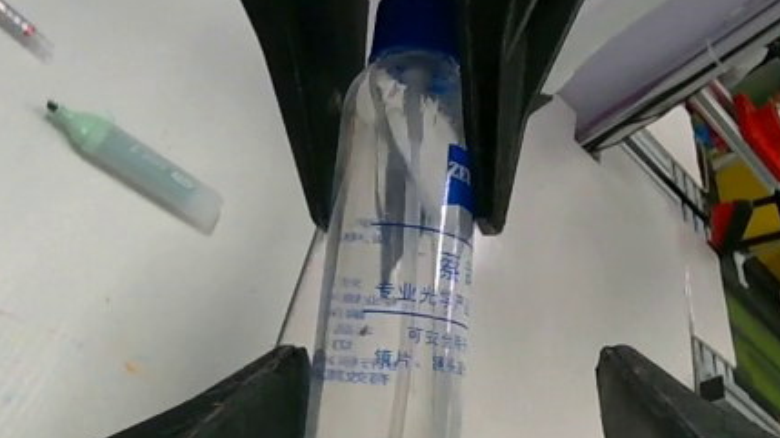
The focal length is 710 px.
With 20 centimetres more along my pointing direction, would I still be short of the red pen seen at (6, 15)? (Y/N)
Y
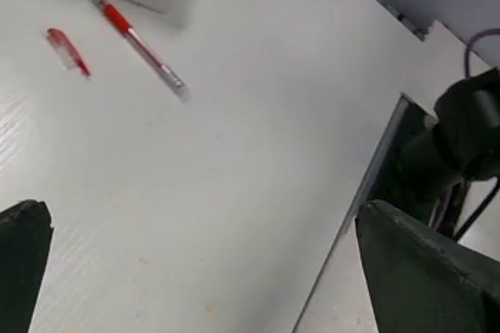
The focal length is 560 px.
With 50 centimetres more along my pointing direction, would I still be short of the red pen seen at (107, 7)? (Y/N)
N
